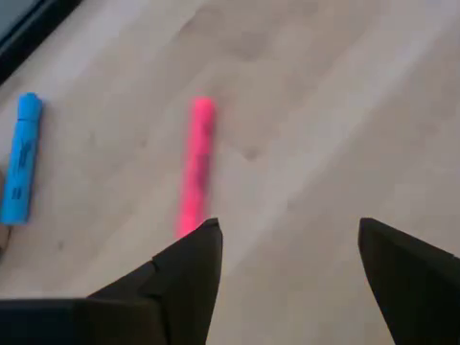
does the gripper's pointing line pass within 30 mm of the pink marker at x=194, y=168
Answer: no
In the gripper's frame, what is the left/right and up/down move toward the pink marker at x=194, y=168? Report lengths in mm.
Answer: left 66 mm; down 29 mm
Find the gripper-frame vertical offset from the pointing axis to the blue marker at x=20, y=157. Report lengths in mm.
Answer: down 24 mm
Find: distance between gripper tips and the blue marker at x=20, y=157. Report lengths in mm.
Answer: approximately 285 mm
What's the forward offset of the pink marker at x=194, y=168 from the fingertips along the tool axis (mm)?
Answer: approximately 154 mm
